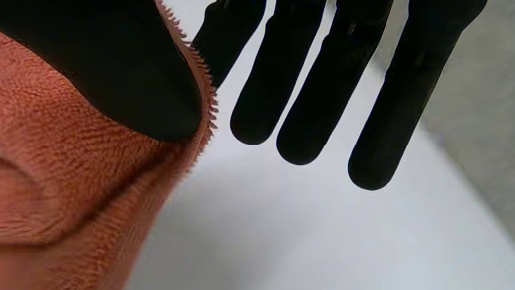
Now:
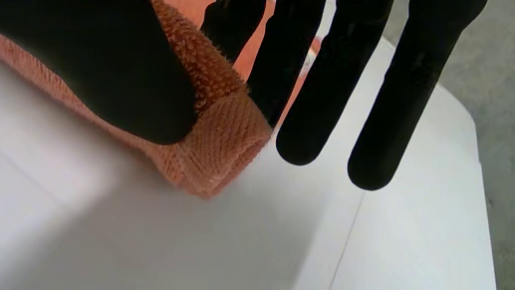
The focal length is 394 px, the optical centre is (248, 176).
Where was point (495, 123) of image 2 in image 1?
out of view
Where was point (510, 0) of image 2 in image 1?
out of view
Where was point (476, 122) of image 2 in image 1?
out of view
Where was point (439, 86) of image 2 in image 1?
out of view
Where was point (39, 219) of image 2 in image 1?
out of view
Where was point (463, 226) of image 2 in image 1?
out of view
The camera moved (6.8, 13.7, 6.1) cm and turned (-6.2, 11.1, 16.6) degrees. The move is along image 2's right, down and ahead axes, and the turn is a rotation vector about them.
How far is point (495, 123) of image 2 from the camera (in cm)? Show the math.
Same point in image 1: out of view, so can't triangulate
Depth: about 58.2 cm
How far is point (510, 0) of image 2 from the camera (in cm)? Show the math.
Same point in image 1: out of view, so can't triangulate
Depth: about 50.0 cm
